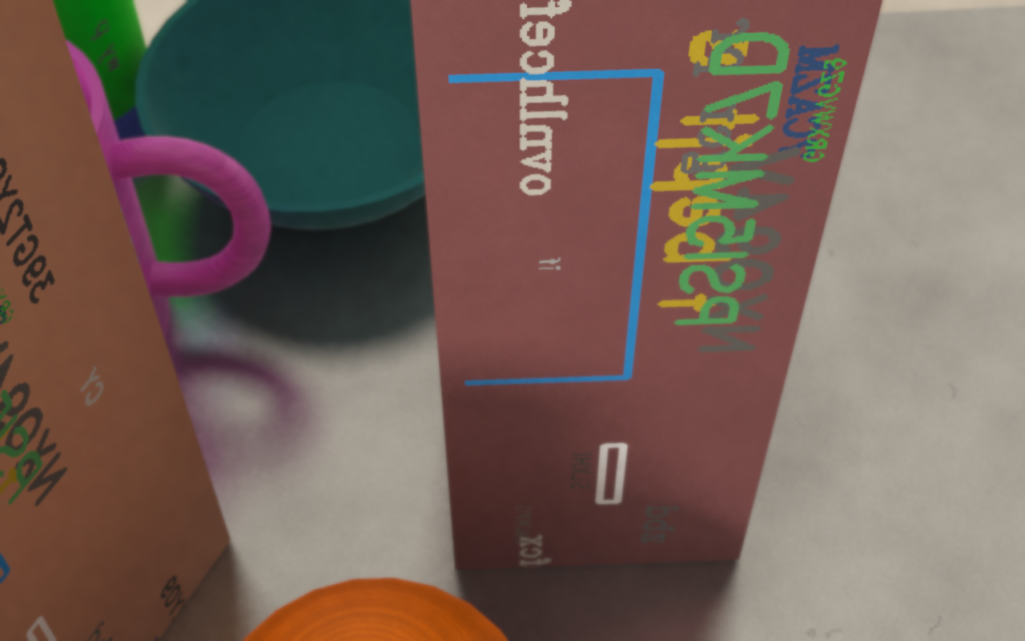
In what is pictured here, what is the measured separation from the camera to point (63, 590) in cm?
33.2

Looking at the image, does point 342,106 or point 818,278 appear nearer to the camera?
point 818,278

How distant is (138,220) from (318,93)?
108mm

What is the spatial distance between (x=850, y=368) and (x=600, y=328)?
5.91 inches

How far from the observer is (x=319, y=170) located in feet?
1.575

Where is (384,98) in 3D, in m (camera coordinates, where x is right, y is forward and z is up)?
(-0.043, 0.499, 0.075)

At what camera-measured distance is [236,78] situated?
493 mm

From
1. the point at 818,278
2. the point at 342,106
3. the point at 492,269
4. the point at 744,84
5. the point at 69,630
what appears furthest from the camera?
the point at 342,106

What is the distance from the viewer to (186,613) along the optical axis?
39.3 centimetres

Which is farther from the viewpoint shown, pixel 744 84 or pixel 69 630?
pixel 69 630

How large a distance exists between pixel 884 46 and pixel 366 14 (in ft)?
0.592

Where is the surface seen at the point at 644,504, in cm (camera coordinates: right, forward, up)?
(3.3, 37.4, -4.6)

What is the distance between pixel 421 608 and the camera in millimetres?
322

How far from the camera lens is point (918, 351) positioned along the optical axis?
1.449ft

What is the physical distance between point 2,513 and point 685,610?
180 mm

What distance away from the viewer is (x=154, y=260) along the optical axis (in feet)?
1.419

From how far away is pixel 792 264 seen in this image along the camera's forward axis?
29.7 cm

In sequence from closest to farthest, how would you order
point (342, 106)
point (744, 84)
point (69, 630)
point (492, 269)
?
point (744, 84), point (492, 269), point (69, 630), point (342, 106)

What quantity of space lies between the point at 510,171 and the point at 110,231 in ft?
0.270

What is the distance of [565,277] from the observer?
0.298 m

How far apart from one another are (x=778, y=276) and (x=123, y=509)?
15.8cm

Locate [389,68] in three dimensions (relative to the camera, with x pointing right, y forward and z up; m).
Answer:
(-0.041, 0.501, 0.085)
